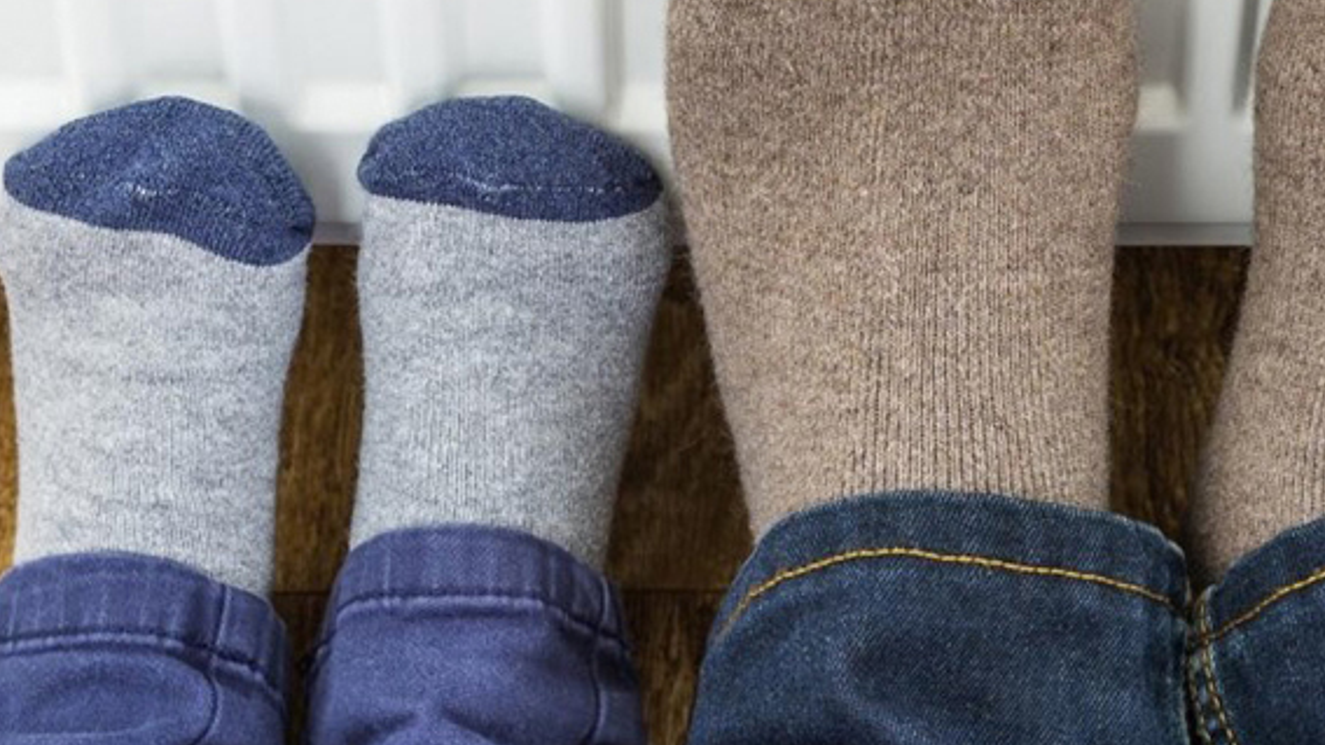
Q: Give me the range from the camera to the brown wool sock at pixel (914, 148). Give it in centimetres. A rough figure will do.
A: Roughly 82 centimeters from the viewpoint.
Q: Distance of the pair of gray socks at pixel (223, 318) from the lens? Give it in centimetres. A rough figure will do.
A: It's about 84 centimeters away.
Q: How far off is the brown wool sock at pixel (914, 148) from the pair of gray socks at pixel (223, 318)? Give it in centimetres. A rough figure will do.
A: I'd say 17 centimeters.
